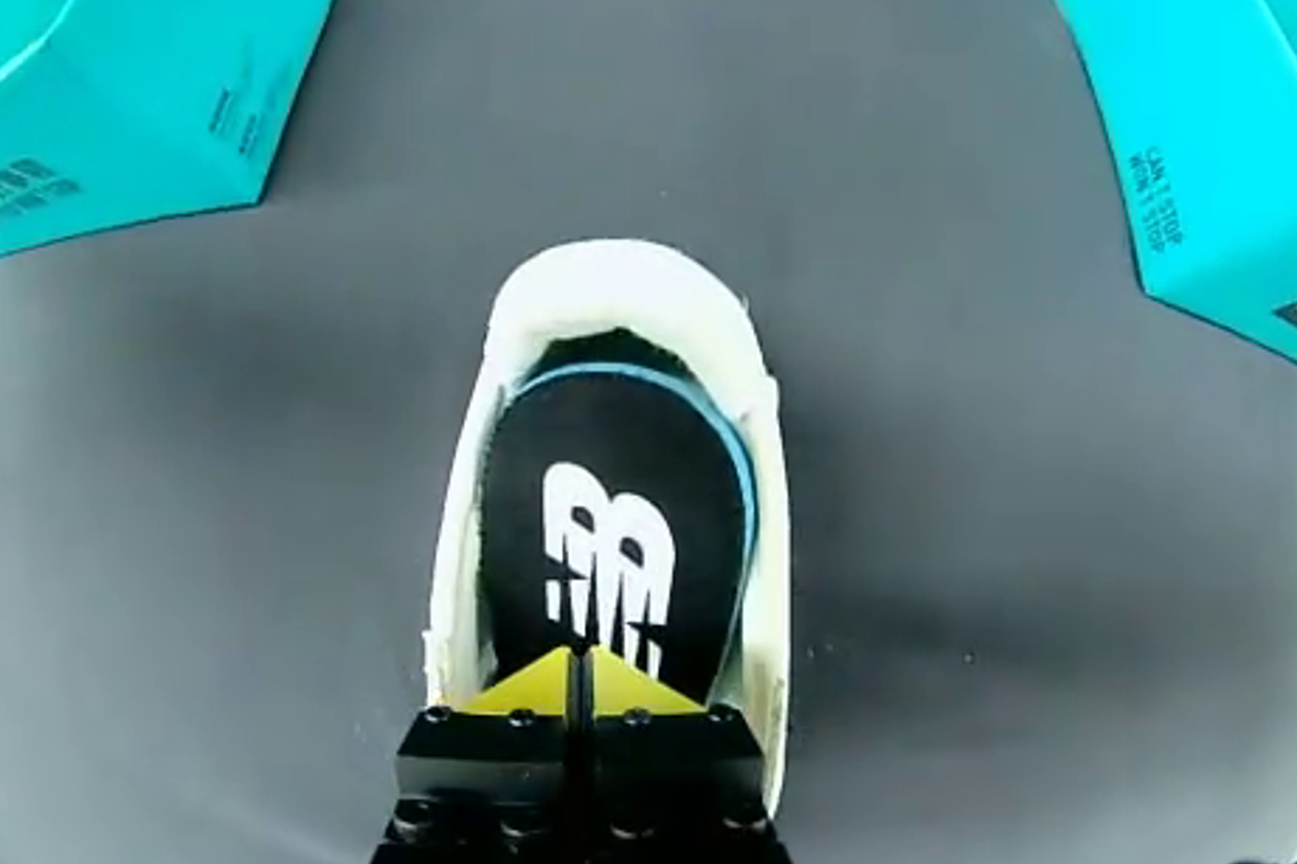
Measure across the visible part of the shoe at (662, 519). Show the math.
Real span ≈ 7.0 cm
Edges: (449, 493), (787, 535)
Span in pixels = √((787 - 449)² + (535 - 493)²) = 341 px
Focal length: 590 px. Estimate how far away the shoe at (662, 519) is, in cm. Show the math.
Distance from the camera = focal length · real span / span in pixels = 590 · 7.0 / 341 = 12.1 cm
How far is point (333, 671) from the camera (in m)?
0.207
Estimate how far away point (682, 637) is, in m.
0.116
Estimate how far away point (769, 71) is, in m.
0.203
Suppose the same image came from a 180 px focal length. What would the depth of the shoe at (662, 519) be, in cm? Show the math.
Distance from the camera = focal length · real span / span in pixels = 180 · 7.0 / 341 = 3.7 cm
